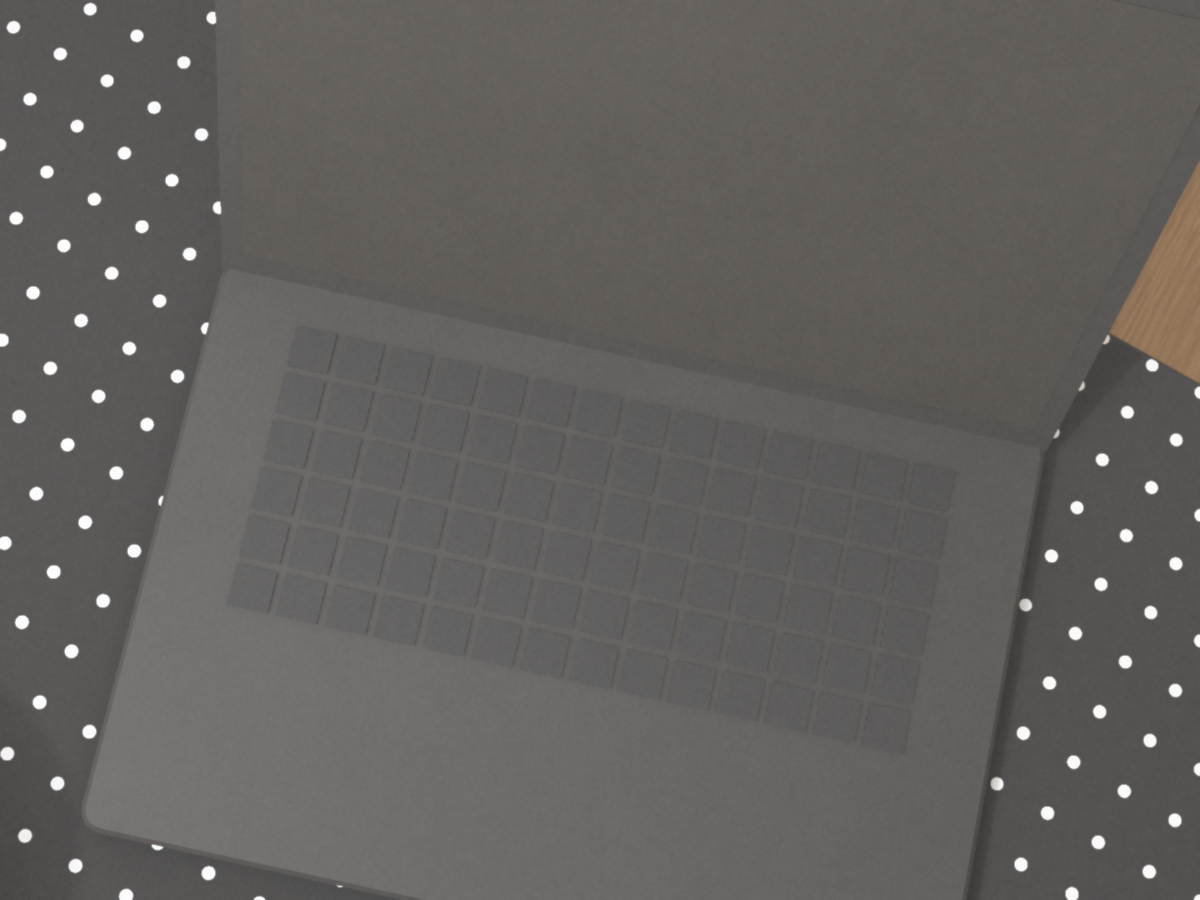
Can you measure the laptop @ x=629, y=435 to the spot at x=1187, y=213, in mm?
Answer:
1021
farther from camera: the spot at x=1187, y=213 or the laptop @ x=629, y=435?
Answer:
spot at x=1187, y=213
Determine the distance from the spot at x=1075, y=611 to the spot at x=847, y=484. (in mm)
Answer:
104
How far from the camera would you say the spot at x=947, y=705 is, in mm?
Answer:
640
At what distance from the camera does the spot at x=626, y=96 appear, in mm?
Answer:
566
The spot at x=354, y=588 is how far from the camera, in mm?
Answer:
638
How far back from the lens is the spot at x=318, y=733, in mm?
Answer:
629
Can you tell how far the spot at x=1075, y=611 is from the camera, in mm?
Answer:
659
